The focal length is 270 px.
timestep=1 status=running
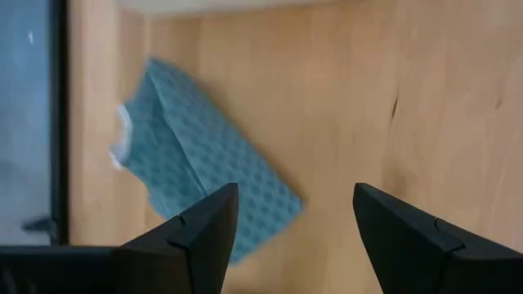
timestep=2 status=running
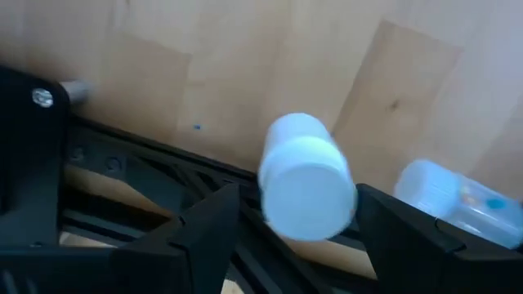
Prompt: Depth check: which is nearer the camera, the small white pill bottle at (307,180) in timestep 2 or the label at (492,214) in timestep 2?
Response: The small white pill bottle.

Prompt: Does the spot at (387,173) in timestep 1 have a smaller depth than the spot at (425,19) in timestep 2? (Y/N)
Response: N.

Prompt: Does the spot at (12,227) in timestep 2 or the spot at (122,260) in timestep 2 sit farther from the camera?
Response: The spot at (12,227) in timestep 2.

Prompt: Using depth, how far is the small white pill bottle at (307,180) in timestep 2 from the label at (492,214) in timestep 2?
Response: Roughly 6.2 in.

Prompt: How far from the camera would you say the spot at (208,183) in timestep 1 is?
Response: Roughly 12.1 in.

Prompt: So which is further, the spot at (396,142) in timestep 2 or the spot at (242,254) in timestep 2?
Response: The spot at (396,142) in timestep 2.

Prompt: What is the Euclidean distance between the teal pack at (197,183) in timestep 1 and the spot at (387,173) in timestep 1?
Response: Roughly 8.8 in.

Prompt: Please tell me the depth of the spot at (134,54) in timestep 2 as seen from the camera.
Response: Roughly 5.9 in.

